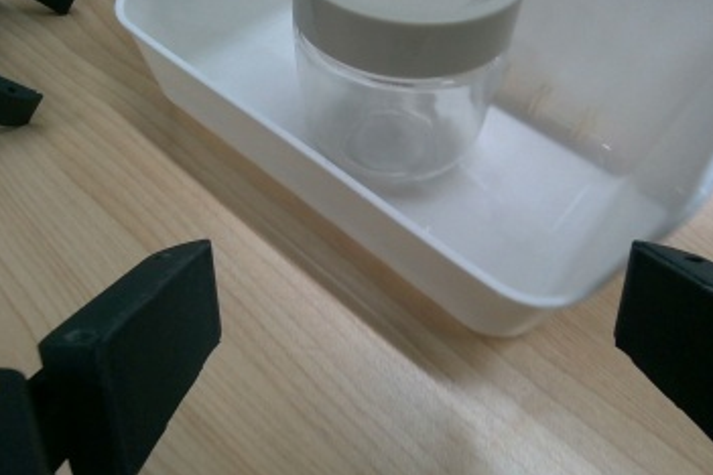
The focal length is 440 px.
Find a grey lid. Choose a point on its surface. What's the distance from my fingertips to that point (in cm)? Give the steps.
Where the fingertips would meet: pixel (412, 258), depth: about 11.2 cm
Grey lid: pixel (401, 33), depth: about 12.6 cm
Ahead = object depth - fingertip depth = 12.6 - 11.2 = 1.4 cm
Right of the fingertips: about -0.2 cm
Down from the fingertips: about -6.3 cm
Total distance = sqrt(ahead^2 + right^2 + down^2) = sqrt(1.4^2 + (-0.2)^2 + (-6.3)^2) = 6.5 cm
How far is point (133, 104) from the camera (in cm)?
22.7
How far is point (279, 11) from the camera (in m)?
0.264
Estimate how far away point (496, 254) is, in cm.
18.9
